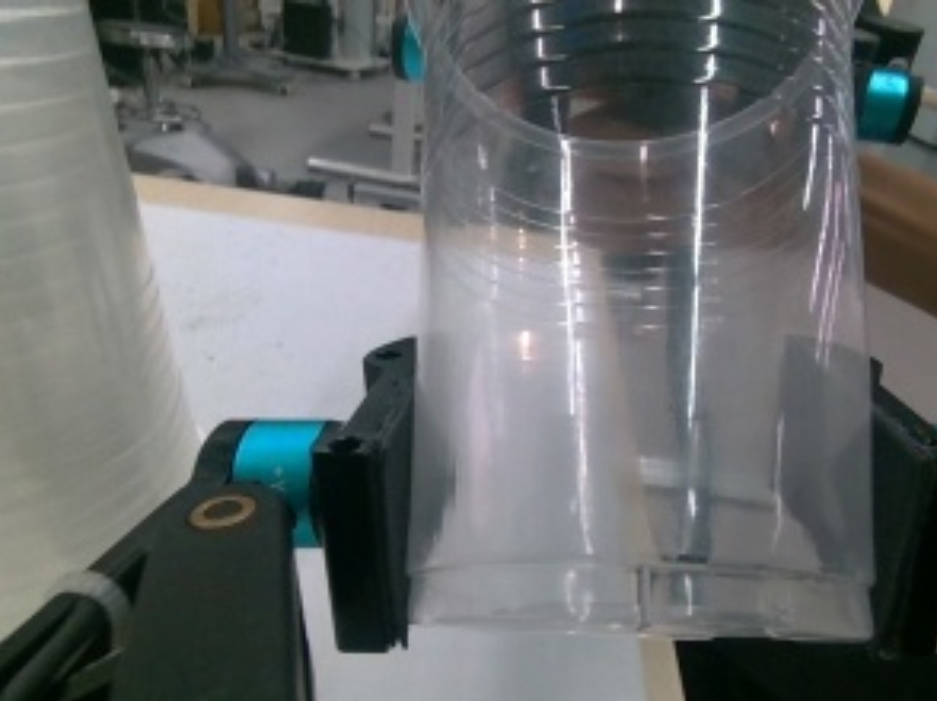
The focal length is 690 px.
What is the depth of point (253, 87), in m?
3.56
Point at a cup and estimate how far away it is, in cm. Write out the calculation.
Location: (642, 320)
Opposite edges: (425, 320), (862, 320)
Size in the image = 862 - 425 = 437 px
True size: about 5.4 cm
Distance from the camera = focal length * true size / size in the image = 690 * 5.4 / 437 = 8.5 cm
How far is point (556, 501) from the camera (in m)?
0.08
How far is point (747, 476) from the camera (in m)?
0.08
